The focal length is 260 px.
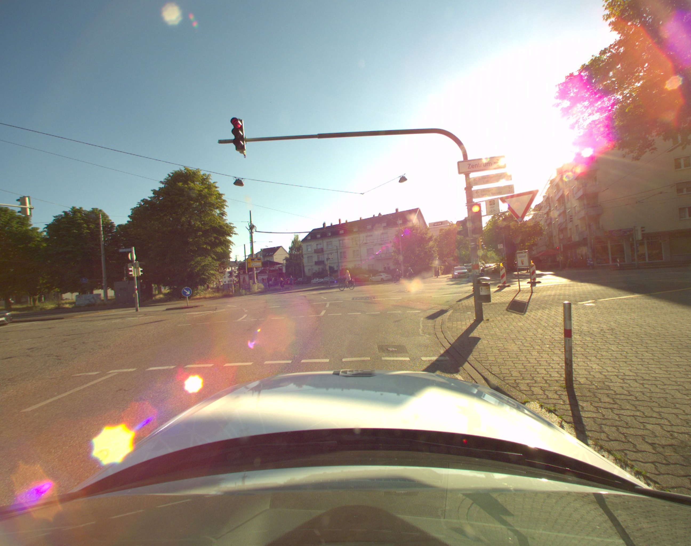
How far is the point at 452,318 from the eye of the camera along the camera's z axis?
7.58 meters

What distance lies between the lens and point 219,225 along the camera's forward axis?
31281 millimetres

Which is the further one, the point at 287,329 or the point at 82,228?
the point at 82,228

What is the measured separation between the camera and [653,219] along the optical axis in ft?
96.9

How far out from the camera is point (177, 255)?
2927 cm

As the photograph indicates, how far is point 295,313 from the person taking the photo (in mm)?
10102

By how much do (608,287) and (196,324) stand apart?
16391mm

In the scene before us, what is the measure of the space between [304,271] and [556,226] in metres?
61.6

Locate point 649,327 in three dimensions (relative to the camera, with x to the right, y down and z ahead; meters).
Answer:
(5.58, 1.03, 4.83)

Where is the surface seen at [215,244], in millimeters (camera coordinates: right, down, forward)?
(-16650, -3253, 31843)

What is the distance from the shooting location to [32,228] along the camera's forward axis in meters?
36.9

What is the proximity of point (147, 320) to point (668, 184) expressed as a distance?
4946cm

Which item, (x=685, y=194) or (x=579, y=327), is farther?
(x=685, y=194)

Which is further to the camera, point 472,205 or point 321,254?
point 321,254

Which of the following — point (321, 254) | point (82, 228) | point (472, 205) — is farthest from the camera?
point (321, 254)

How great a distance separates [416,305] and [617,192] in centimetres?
3732

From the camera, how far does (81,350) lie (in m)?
6.81

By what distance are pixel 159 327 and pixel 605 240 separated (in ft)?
146

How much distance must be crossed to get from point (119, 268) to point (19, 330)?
32925 mm

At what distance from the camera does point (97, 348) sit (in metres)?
6.98

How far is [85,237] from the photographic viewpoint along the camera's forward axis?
34.5 meters

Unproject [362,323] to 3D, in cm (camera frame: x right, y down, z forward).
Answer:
(35, 151, 764)

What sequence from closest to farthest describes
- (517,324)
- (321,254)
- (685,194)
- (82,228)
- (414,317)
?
(517,324), (414,317), (685,194), (82,228), (321,254)
